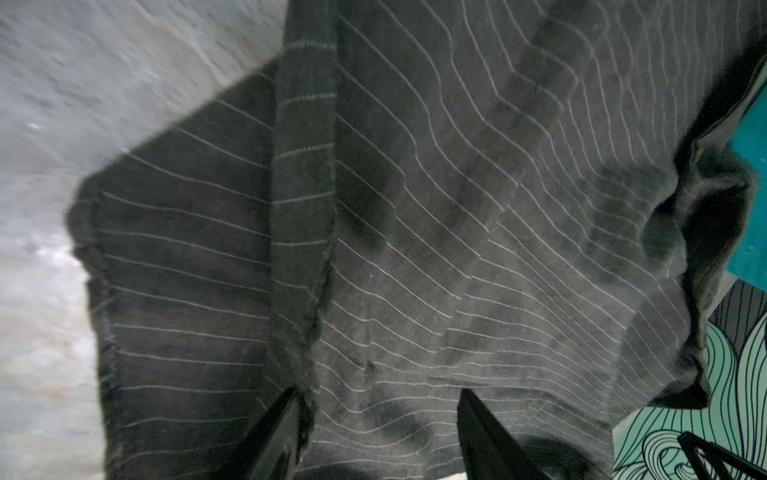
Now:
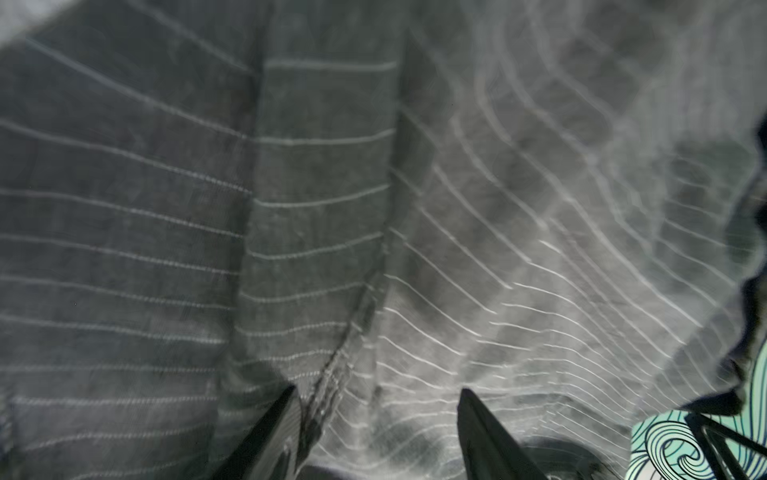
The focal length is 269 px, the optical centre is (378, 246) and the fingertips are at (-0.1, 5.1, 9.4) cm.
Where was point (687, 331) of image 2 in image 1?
[625, 317]
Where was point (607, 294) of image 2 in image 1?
[557, 288]
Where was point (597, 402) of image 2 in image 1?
[575, 397]
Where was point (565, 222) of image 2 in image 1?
[514, 229]
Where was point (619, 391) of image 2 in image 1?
[592, 383]
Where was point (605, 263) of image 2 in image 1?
[548, 260]
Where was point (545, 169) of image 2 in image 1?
[485, 188]
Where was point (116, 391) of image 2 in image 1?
[182, 351]
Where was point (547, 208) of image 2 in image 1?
[489, 215]
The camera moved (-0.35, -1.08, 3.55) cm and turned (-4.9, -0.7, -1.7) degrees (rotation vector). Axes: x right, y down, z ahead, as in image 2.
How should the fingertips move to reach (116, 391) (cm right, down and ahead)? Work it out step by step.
Same point in image 1: (182, 351)
Lens distortion: small
Without the rotation = (182, 351) rotated by (4.9, 0.7, 1.7) degrees = (190, 319)
Parallax in x = 190 - 116 = 74 px
Pixels from centre = 190 - 378 = -188 px
Depth = (focal length × move right - pixels from centre × move ahead) / parallax = (269 × (-0.35) - (-188) × 3.55) / 74 = (-94.15 - (-667.4)) / 74 = 573.25 / 74 = 7.7 cm
Right of the camera ≈ -7.6 cm
Down from the camera ≈ 3.9 cm
From the fingertips = (right, down, depth) - fingertips = (-7.6, 3.9, 7.7) - (-0.1, 5.1, 9.4) = (-7.5, -1.2, -1.7) cm
Would closing now pinch that exact spot? no
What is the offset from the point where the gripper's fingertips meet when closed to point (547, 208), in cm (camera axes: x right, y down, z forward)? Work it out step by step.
Same point in image 1: (489, 215)
Lens distortion: small
Without the rotation = (489, 215) rotated by (4.9, 0.7, 1.7) degrees = (496, 195)
Parallax in x = 496 - 547 = -51 px
Pixels from centre = 496 - 378 = 118 px
Depth = (focal length × move right - pixels from centre × move ahead) / parallax = (269 × (-0.35) - 118 × 3.55) / (-51) = (-94.15 - 418.9) / (-51) = -513.05 / (-51) = 10.1 cm
Right of the camera = (x - centre x) × depth / focal length = (547 - 378) × 10.1 / 269 = 6.3 cm
Down from the camera = (y - centre y) × depth / focal length = (208 - 246) × 10.1 / 269 = -1.4 cm
From the fingertips = (right, down, depth) - fingertips = (6.3, -1.4, 10.1) - (-0.1, 5.1, 9.4) = (6.4, -6.5, 0.7) cm
Would closing now pinch that exact spot? no
